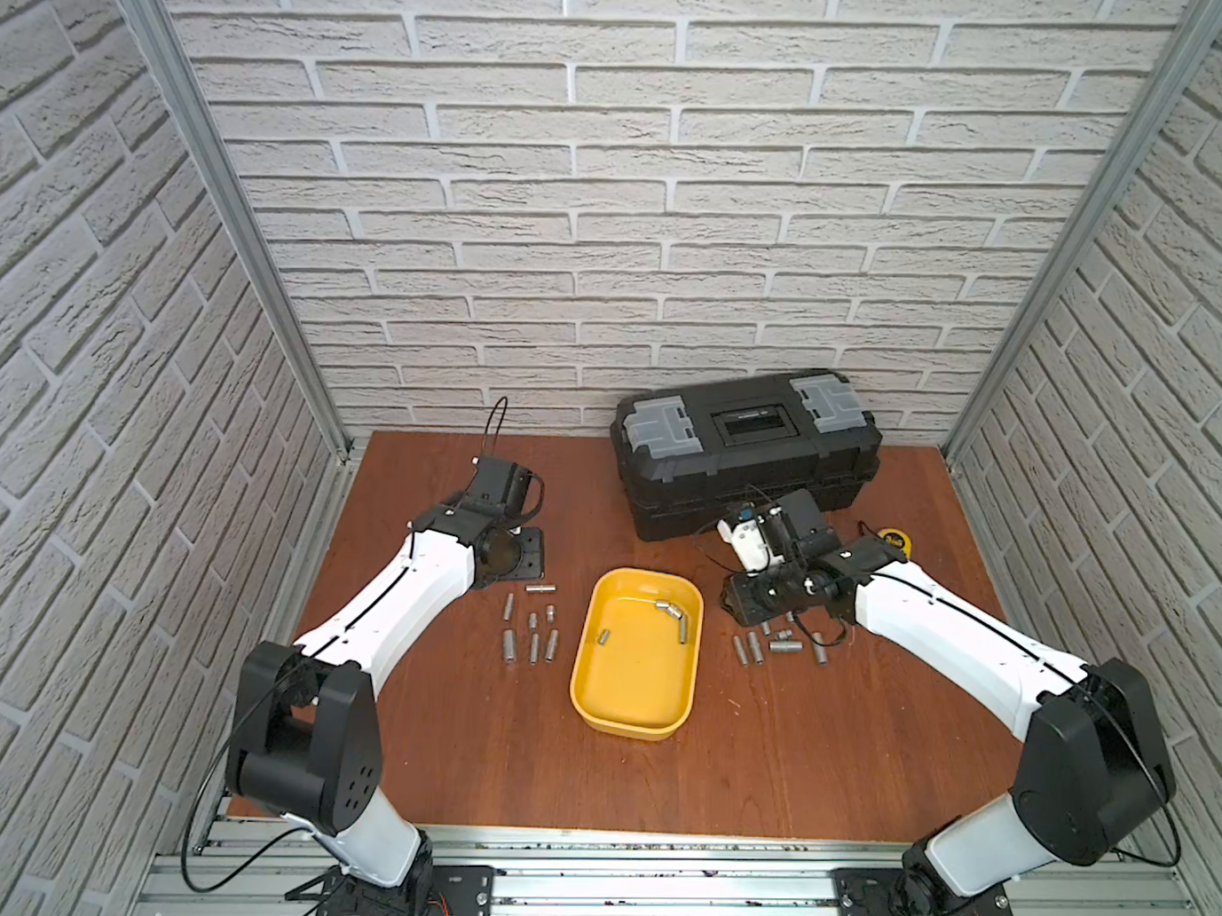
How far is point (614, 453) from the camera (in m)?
1.10
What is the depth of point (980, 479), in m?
1.19
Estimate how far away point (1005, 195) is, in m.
0.91
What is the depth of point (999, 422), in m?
1.14
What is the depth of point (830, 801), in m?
0.84
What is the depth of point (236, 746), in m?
0.46
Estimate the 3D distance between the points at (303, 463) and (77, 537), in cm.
50.5
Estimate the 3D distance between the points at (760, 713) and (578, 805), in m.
0.28
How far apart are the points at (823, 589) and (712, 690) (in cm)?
36.2
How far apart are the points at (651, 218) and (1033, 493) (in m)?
0.75
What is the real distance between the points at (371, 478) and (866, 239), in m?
0.92
